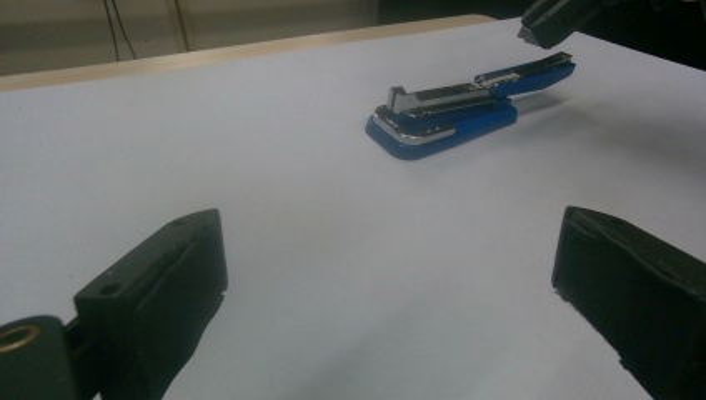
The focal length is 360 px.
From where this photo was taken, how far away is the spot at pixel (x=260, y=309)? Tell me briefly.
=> The camera is 16.7 centimetres from the spot at pixel (x=260, y=309).
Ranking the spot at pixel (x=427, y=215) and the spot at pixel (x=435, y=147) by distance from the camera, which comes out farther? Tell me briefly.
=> It would be the spot at pixel (x=435, y=147).
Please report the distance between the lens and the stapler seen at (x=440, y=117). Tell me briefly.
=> 27.5 centimetres from the camera.
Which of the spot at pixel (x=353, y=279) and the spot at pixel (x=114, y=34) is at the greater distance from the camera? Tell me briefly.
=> The spot at pixel (x=114, y=34) is the more distant one.
